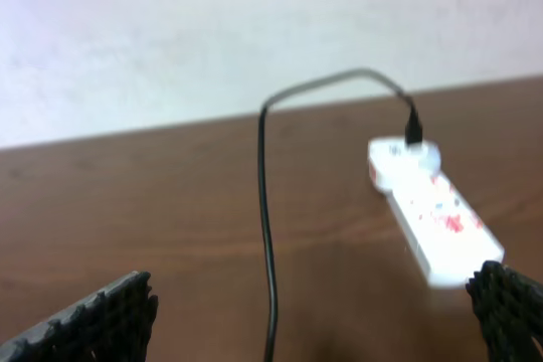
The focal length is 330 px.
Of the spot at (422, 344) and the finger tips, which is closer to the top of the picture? the finger tips
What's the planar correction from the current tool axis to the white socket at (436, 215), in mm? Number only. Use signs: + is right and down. 120, 81
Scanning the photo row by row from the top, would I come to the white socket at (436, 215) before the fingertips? yes
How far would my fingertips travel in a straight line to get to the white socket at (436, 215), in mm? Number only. 233
